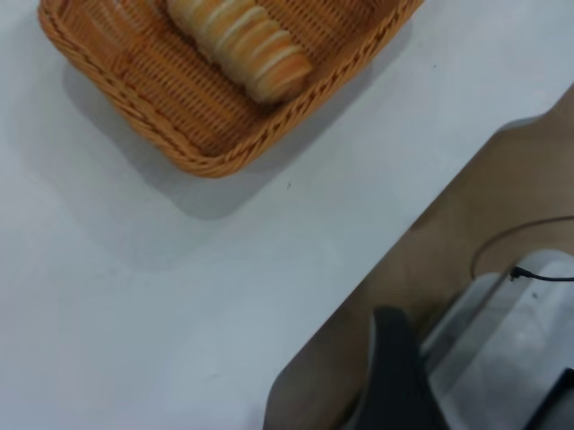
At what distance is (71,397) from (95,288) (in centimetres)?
7.5

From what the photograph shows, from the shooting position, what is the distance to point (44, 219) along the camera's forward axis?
413 mm

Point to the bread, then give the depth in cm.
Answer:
(242, 45), 41.9 cm

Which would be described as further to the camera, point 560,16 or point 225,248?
point 560,16

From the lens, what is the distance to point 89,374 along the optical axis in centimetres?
37.8

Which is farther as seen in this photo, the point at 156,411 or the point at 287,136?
the point at 287,136

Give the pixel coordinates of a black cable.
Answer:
(537, 276)

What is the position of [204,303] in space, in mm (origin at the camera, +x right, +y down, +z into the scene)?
(-65, 60, 402)

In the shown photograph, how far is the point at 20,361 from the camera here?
377 millimetres

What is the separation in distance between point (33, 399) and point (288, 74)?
0.949 ft

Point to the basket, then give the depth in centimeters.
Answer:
(179, 117), 45.0 centimeters

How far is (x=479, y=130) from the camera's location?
47.4 centimetres

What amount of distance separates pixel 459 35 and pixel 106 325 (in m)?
0.393

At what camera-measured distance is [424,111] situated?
1.564ft

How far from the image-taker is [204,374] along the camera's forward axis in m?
0.384

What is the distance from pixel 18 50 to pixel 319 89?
264 mm

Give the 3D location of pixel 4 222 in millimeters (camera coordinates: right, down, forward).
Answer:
(-213, 1, 409)

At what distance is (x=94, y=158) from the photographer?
0.435m

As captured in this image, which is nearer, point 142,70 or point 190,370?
point 190,370

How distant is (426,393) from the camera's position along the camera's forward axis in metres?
0.092
